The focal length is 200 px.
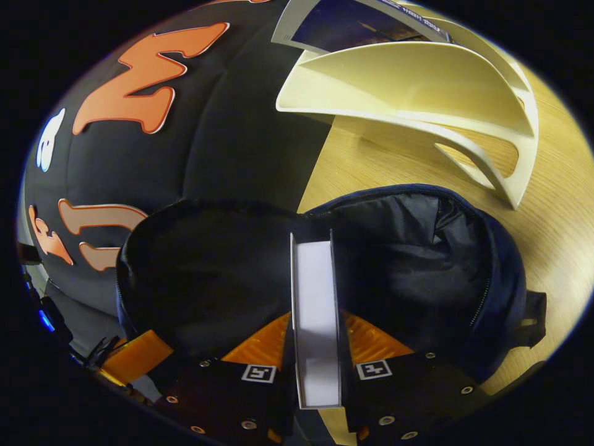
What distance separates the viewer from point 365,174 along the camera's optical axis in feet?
1.044

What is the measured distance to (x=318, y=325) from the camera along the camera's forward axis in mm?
115

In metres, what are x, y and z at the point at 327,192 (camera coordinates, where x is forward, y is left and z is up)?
(0.420, -0.064, 0.075)

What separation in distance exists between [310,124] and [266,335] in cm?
46.6

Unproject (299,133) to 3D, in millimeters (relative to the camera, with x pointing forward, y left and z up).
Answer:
(419, -4, 237)

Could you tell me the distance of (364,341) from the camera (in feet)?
0.283

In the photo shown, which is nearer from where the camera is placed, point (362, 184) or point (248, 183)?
point (362, 184)

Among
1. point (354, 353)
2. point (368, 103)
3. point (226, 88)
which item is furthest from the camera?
point (226, 88)

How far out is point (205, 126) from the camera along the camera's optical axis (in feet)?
1.059

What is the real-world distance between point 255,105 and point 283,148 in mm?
134

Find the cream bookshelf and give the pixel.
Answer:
(424,81)

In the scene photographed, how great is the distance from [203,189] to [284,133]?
8.99 inches

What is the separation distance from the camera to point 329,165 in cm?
42.6

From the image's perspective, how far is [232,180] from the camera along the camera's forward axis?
42.1 cm

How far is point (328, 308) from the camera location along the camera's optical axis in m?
0.123

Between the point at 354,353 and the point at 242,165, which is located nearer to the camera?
the point at 354,353

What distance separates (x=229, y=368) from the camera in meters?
0.060

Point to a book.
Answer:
(315, 291)

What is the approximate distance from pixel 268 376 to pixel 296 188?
476mm
